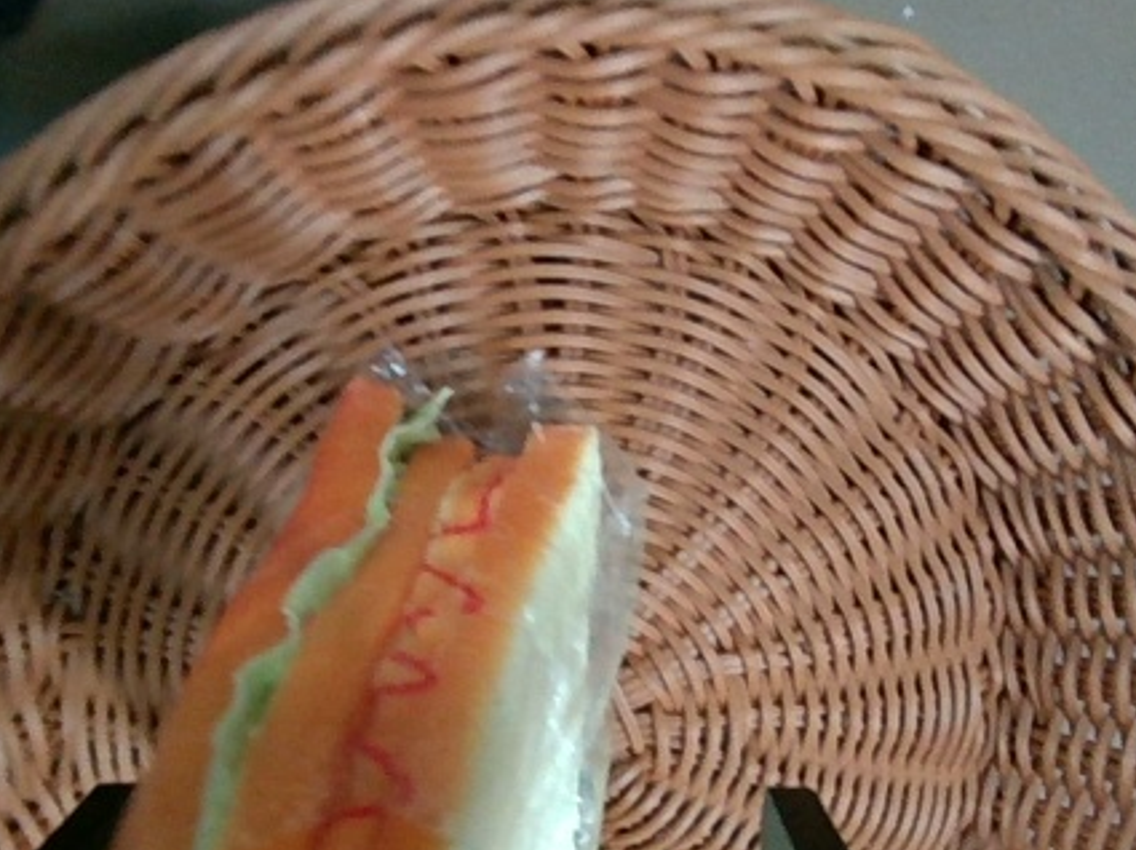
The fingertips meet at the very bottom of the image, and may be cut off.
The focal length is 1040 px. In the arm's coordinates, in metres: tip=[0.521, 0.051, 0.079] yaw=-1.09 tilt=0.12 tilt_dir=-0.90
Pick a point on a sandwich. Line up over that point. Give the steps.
Sandwich: pixel (396, 736)
Spot straight below the gripper: (465, 811)
Gap right in the picture ≈ -0.010 m
Gap up in the picture ≈ 0.024 m
Picture right, in the arm's axes = (cos(yaw), sin(yaw)) = (cos(-1.09), sin(-1.09)) = (0.462, -0.887)
Picture up, in the arm's axes = (-sin(yaw), cos(yaw)) = (0.887, 0.462)
Move = gap right · picture right + gap up · picture up = -0.010 · (0.462, -0.887) + 0.024 · (0.887, 0.462) = (0.017, 0.020) m
New position = tip + move = (0.521, 0.051) + (0.017, 0.020) = (0.538, 0.071) m
Distance to move = √(0.017² + 0.020²) = 0.026 m
Already lined up (within 0.02 m)? 0.026 ≥ 0.02, so no
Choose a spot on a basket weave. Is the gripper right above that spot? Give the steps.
Basket weave: pixel (936, 495)
Spot straight below the gripper: (465, 811)
Gap right in the picture ≈ 0.110 m
Gap up in the picture ≈ 0.037 m
Picture right, in the arm's axes = (cos(yaw), sin(yaw)) = (cos(-1.09), sin(-1.09)) = (0.462, -0.887)
Picture up, in the arm's axes = (-sin(yaw), cos(yaw)) = (0.887, 0.462)
Move = gap right · picture right + gap up · picture up = 0.110 · (0.462, -0.887) + 0.037 · (0.887, 0.462) = (0.084, -0.080) m
New position = tip + move = (0.521, 0.051) + (0.084, -0.080) = (0.605, -0.029) m
Distance to move = √(0.084² + (-0.080)²) = 0.116 m
Lined up (within 0.02 m)? 0.116 ≥ 0.02, so no
